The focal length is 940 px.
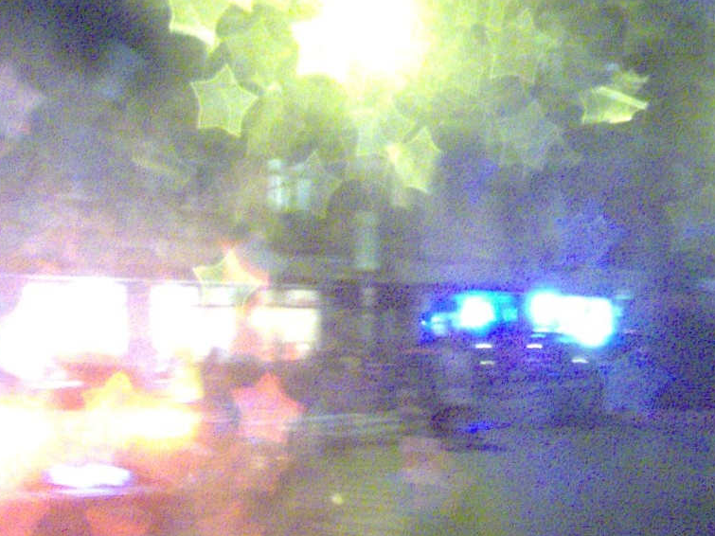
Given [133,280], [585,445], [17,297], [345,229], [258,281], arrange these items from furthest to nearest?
[345,229], [258,281], [133,280], [17,297], [585,445]

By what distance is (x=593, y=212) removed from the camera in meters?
44.2

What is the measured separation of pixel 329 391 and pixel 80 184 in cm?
874

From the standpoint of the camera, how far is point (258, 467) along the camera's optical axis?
40.9 ft

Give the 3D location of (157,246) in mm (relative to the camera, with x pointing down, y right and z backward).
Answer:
(-587, -5660, -26423)

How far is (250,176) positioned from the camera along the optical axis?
24.1m

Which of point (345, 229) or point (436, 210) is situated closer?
point (345, 229)

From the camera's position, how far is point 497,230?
38808mm

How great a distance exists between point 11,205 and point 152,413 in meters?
18.2

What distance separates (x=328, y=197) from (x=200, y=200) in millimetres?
4907

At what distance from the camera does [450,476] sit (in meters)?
10.4

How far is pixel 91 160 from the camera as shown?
83.8 ft

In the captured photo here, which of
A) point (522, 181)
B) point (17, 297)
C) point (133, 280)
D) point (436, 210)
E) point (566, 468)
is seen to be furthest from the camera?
point (522, 181)

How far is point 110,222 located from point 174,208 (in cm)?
222

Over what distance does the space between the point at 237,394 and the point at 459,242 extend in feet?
53.2

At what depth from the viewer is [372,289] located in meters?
30.0

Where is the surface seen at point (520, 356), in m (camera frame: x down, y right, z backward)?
(2.71, 5.05, -29.78)

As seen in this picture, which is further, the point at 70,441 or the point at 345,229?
the point at 345,229

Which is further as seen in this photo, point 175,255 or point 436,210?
point 436,210

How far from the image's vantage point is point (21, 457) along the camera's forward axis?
647 cm

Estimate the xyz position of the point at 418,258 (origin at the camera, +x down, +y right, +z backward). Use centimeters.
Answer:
(-34, 219, -3494)

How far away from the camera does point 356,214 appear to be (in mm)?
32624

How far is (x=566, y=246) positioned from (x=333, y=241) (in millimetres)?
14392
